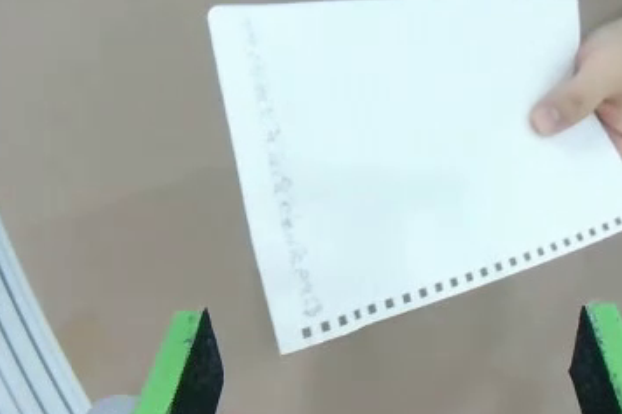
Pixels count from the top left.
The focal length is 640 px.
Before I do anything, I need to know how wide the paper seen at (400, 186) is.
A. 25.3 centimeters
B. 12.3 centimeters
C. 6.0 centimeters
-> A
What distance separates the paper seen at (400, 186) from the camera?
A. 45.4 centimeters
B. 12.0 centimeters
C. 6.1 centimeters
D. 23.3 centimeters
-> A
